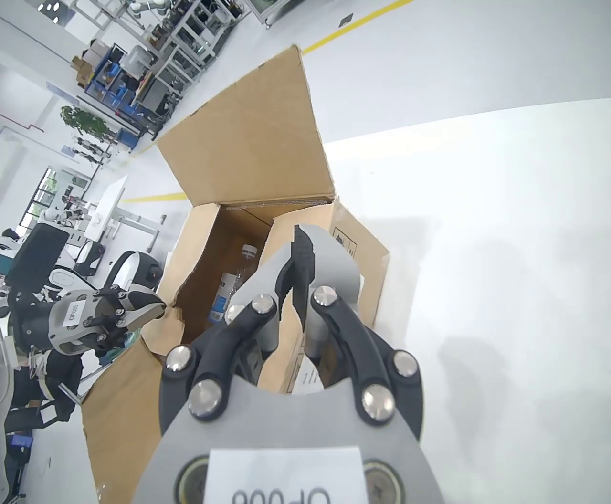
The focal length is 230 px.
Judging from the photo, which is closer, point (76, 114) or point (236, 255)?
point (236, 255)

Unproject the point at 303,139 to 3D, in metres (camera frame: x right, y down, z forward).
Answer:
(0.002, -0.086, 0.196)

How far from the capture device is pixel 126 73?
433.8cm

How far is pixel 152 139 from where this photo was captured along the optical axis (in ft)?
14.929

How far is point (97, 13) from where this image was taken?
3698mm

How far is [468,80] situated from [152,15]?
18.395 feet

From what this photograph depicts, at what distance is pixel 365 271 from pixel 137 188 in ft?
15.160

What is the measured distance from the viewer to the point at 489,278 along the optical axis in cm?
24.4

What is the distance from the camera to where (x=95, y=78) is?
4.278 metres

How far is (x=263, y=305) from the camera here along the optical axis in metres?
0.083

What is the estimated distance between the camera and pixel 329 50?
180.2 cm

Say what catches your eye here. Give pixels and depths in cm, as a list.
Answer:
- bottle (222,292): 43.0 cm

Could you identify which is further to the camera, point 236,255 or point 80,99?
point 80,99

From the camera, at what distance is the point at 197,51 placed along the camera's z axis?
3.878 m

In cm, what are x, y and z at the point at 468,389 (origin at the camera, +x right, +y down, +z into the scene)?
(17.4, 15.5, 22.2)

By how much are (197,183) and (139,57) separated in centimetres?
565.2

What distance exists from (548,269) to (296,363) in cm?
26.7

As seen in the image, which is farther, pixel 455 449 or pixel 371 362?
pixel 455 449
